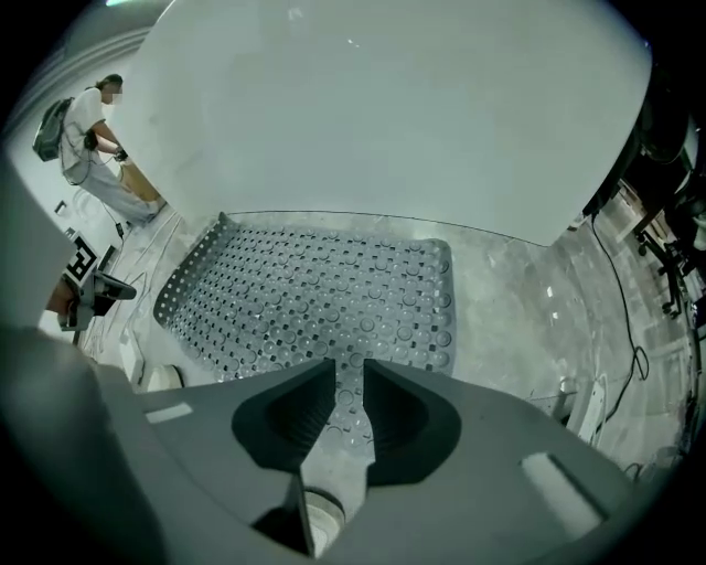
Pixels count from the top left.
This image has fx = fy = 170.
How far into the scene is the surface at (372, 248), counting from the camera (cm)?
30.5

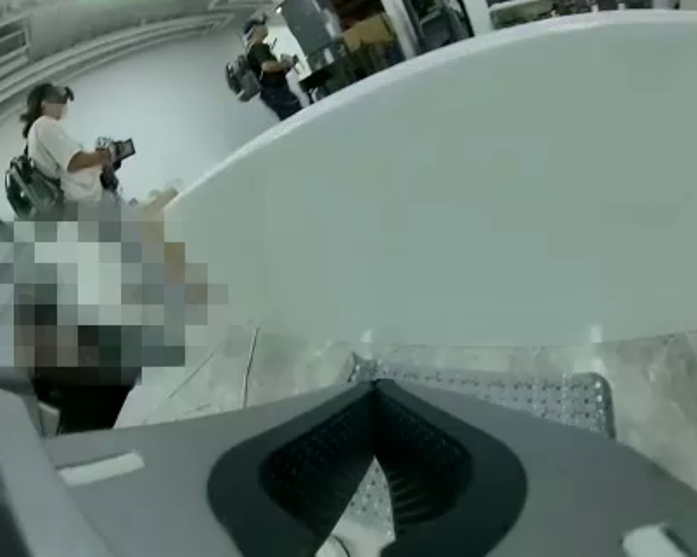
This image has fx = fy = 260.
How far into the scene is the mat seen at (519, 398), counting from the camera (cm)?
42.7

